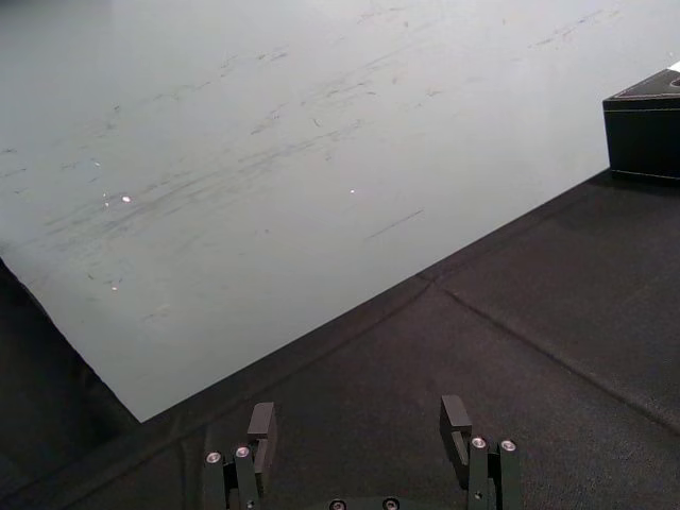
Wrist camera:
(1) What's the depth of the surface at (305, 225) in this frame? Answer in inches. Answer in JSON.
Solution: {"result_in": 27.5}
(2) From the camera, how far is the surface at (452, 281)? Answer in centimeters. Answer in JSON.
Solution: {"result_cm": 54.0}
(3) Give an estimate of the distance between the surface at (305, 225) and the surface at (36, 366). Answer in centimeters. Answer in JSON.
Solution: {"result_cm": 43.7}
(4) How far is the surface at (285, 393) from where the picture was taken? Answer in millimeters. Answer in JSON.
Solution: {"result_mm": 479}
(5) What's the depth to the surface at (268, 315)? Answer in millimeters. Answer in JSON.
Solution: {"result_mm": 725}
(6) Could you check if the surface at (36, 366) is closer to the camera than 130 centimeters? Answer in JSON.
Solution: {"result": true}
